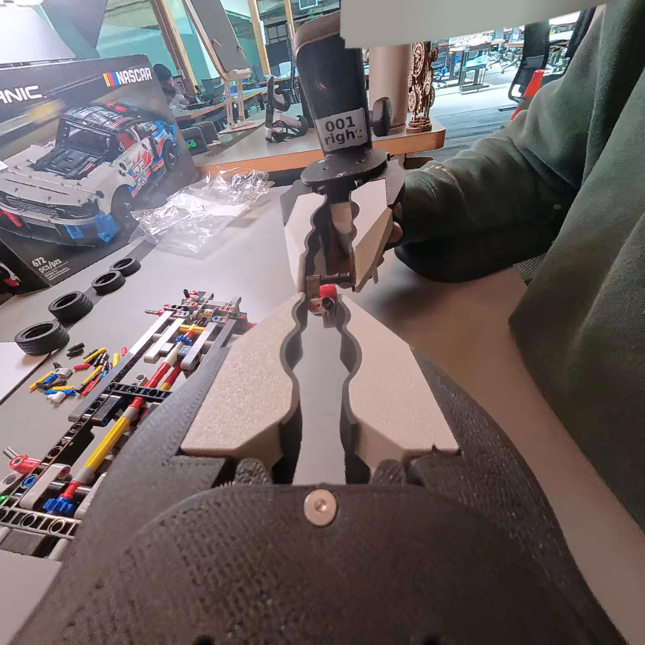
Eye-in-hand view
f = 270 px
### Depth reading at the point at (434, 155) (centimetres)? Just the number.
292.1

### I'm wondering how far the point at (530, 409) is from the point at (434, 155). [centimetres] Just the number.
346.9

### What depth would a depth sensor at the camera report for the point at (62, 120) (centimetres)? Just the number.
42.5

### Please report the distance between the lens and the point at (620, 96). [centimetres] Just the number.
19.4

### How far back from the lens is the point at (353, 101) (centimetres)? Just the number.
20.5

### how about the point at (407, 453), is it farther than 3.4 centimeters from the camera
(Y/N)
Y.

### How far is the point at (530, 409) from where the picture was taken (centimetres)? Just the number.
19.9

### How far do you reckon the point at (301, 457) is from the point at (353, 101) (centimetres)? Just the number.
26.9

